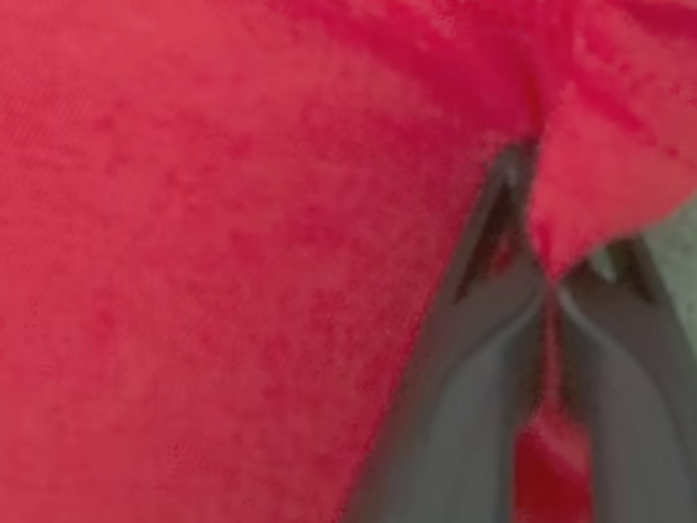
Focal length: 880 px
How far away does point (178,463) sit from the point where this was shot (centimeters)? Tell me briefly. Seen from the camera, point (178,463) lies at a depth of 11.6 centimeters.
What's the depth to point (515,109) (centimeters)? Tell me briefly. Looking through the camera, point (515,109) is about 10.6 centimeters away.
Find out if point (380,217) is farther than 20 centimeters from the camera No.
Is point (146,332) less than 9.2 centimeters from the camera? No.
Give me the depth of point (249,15). In centimeters, please. Tell me briefly. From the viewpoint of this photo, point (249,15) is 11.1 centimeters away.
Give the 3D distance separating point (380,217) and point (178,463). In centimeters, please. Tell me briefly. distance from point (380,217) to point (178,463) is roughly 3.8 centimeters
